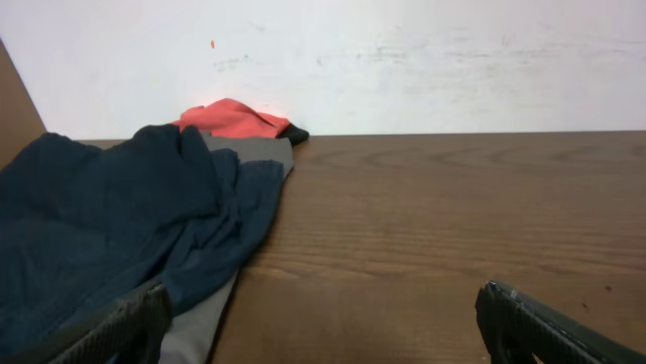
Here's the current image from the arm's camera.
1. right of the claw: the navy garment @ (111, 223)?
no
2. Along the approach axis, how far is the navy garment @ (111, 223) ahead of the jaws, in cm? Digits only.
19.6
